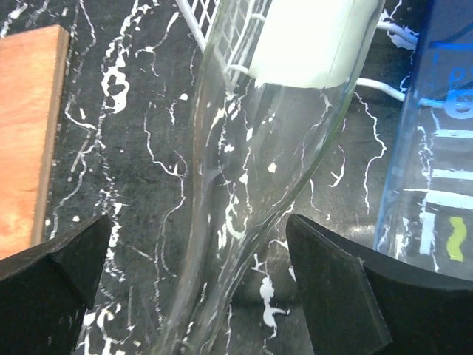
How far forward is the blue bottle at (457, 148), measured from the fingertips along where the gripper points? (in meters)
0.049

sideways offset the blue bottle at (457, 148) vs gripper
(in meters) Count left as positive.
-0.150

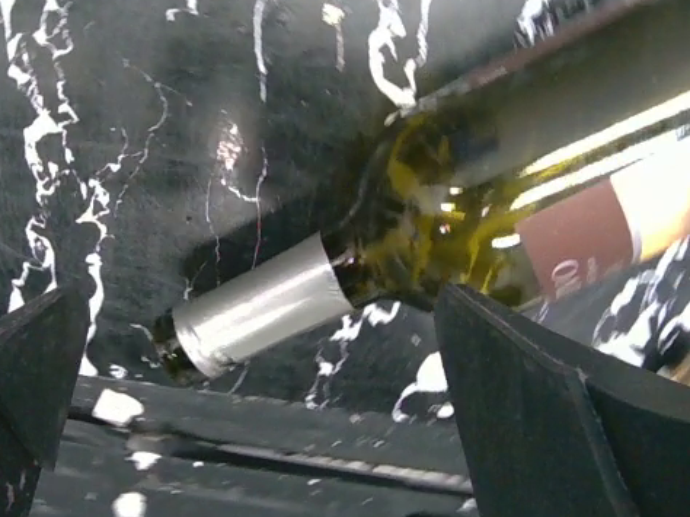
How far forward is the dark green wine bottle at (583, 139), measured from the fingertips along where the gripper points? (in meters)
0.049

sideways offset the dark green wine bottle at (583, 139) vs gripper
(in meters) Count left as positive.
-0.091

